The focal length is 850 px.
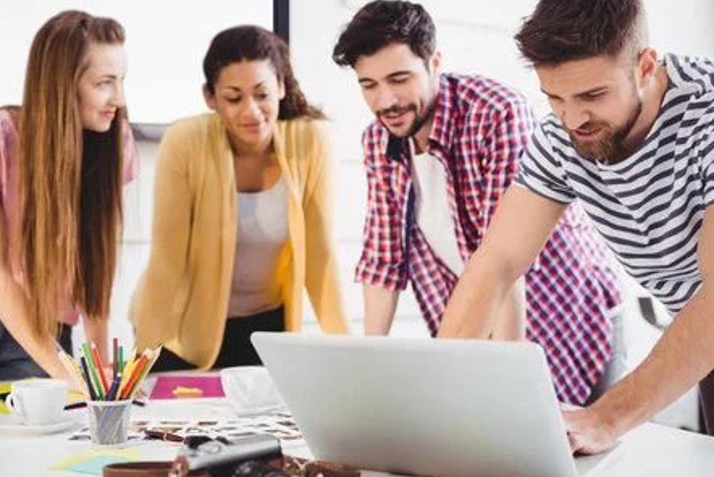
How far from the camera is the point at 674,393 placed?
1080 millimetres

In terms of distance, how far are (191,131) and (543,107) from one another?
5.86 ft

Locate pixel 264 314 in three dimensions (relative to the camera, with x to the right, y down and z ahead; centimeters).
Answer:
(-23, 19, 215)

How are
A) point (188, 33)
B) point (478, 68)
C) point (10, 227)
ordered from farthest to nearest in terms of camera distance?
point (478, 68), point (188, 33), point (10, 227)

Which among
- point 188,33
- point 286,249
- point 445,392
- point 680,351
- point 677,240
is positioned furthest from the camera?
point 188,33

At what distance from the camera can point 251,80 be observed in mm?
2035

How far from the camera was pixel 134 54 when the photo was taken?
2615 millimetres

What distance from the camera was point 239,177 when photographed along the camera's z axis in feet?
7.09

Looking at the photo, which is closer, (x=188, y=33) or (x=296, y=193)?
(x=296, y=193)

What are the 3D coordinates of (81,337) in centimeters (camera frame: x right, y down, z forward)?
(-79, 28, 244)

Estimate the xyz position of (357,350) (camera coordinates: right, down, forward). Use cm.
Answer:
(0, 12, 90)

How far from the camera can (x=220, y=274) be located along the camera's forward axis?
200 cm

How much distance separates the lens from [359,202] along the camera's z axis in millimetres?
2998

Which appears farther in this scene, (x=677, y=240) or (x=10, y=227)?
(x=10, y=227)

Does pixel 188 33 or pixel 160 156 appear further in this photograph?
pixel 188 33

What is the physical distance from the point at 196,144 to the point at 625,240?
106 centimetres

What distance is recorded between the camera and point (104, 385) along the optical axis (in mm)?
1168

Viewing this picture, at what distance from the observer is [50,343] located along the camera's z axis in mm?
1642

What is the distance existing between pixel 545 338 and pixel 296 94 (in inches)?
34.9

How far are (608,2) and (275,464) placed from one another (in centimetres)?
85

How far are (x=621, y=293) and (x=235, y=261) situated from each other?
0.94 meters

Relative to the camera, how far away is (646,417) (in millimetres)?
1061

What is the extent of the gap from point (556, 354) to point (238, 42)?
105 centimetres
